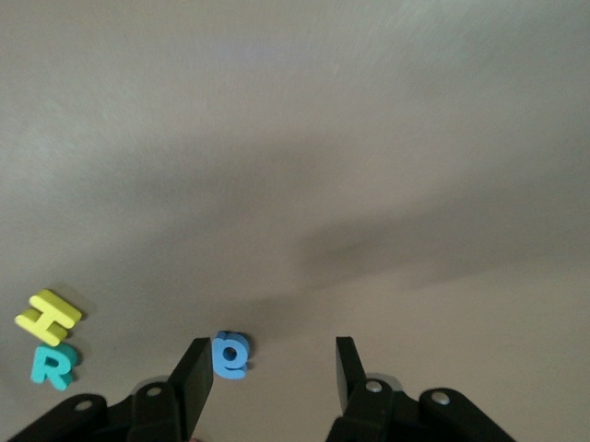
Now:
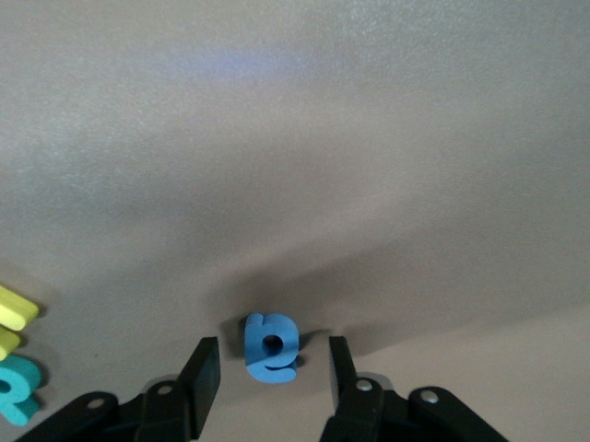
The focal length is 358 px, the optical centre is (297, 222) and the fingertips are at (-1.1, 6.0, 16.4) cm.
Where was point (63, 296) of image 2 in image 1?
[98, 309]
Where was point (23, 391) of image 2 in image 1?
[66, 367]
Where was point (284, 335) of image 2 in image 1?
[238, 348]
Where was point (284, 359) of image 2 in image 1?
[237, 363]
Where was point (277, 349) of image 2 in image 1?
[234, 356]
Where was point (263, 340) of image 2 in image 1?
[224, 350]
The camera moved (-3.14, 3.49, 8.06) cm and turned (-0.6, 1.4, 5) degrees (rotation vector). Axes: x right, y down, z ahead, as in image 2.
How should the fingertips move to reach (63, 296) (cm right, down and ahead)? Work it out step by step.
Same point in image 1: (98, 309)
Lens distortion: small
With the camera's turn undone = (98, 309) rotated by (0.6, -1.4, -5) degrees = (95, 324)
Disparity in x = 95 − 63 = 32 px
Pixels from centre = 95 − 297 = -202 px
Depth = (focal length × move right − pixels from centre × move ahead) ÷ disparity = (358 × (-3.14) − (-202) × 8.06) ÷ 32 = (-1124.12 − (-1628.12)) ÷ 32 = 504 ÷ 32 = 15.8 cm
Right of the camera ≈ -10.4 cm
Down from the camera ≈ 3.4 cm
Offset = (right, down, depth) − fingertips = (-10.4, 3.4, 15.8) − (-1.1, 6.0, 16.4) = (-9.3, -2.6, -0.6) cm
Would closing now pinch that exact spot? no
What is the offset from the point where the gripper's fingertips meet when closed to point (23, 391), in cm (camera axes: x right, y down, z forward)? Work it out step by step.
Same point in image 1: (66, 367)
Lens distortion: small
With the camera's turn undone = (66, 367) rotated by (0.6, -1.4, -5) degrees = (68, 385)
Disparity in x = 68 − 23 = 45 px
Pixels from centre = 68 − 297 = -229 px
Depth = (focal length × move right − pixels from centre × move ahead) ÷ disparity = (358 × (-3.14) − (-229) × 8.06) ÷ 45 = (-1124.12 − (-1845.74)) ÷ 45 = 721.62 ÷ 45 = 16.0 cm
Right of the camera ≈ -12.3 cm
Down from the camera ≈ 7.7 cm
Offset = (right, down, depth) − fingertips = (-12.3, 7.7, 16.0) − (-1.1, 6.0, 16.4) = (-11.2, 1.7, -0.4) cm
Would closing now pinch that exact spot? no
